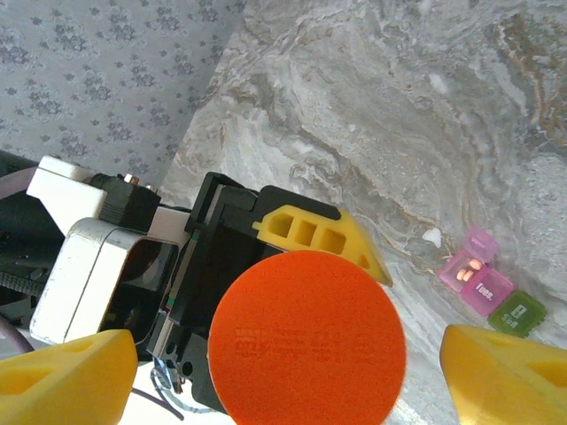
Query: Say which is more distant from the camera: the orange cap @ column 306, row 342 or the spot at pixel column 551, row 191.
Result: The spot at pixel column 551, row 191.
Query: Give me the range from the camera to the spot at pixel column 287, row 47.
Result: 0.567 m.
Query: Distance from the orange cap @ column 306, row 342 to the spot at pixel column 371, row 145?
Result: 0.389 m.
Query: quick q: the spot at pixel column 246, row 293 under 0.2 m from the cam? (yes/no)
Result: Yes.
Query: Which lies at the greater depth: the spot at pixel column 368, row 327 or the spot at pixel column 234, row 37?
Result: The spot at pixel column 234, row 37.
